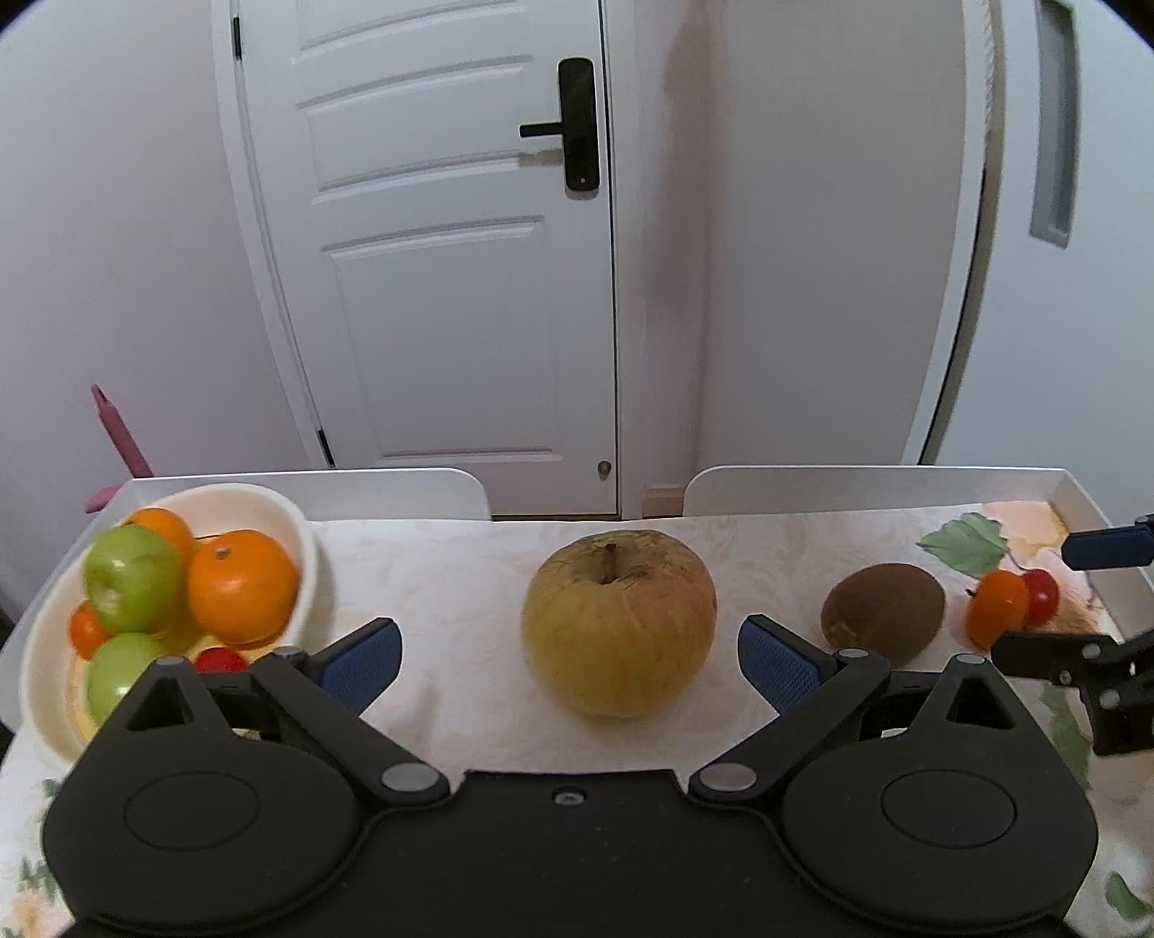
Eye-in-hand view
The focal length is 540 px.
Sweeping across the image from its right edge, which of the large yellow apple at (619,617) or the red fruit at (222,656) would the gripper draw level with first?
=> the large yellow apple
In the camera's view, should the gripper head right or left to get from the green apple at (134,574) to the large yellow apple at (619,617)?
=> right
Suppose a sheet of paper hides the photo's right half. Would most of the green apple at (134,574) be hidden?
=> no
